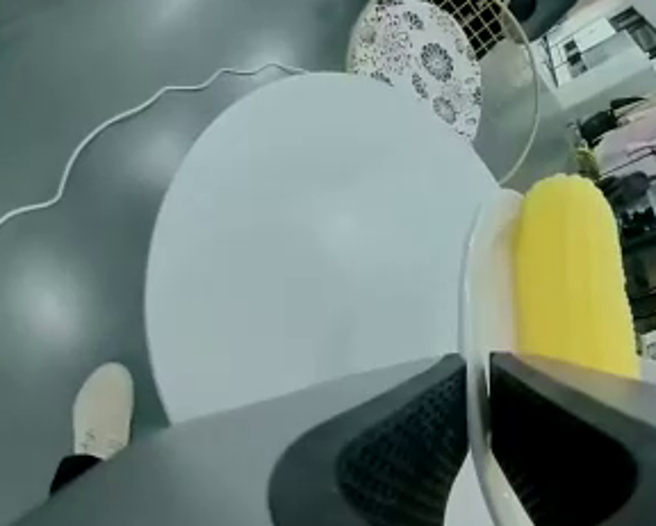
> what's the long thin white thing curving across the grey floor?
it looks like a white cable.
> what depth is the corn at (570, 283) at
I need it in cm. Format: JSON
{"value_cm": 11.7}
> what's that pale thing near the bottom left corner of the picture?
it's a light-colored shoe on someone's foot.
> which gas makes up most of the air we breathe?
nitrogen makes up most of it, at about 78 percent.
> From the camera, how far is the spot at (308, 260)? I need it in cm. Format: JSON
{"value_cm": 27.9}
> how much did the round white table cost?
the photo doesn't show a price, so i can't tell what it cost.
